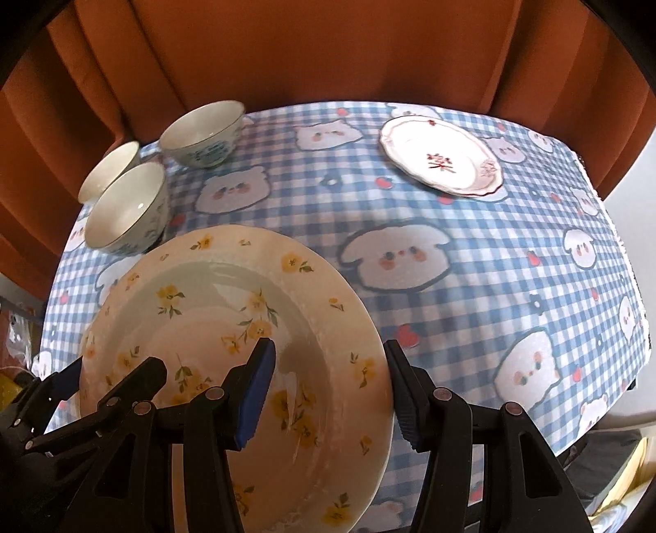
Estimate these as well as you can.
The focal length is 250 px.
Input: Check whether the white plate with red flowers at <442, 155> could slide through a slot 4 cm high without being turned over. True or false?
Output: true
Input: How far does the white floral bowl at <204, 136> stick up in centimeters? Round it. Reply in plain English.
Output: It's 7 cm tall.
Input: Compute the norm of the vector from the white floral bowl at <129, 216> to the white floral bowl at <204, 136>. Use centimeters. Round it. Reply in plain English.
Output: It comes to 16 cm.
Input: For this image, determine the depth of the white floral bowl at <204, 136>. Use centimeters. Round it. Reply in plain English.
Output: I'd say 30 cm.
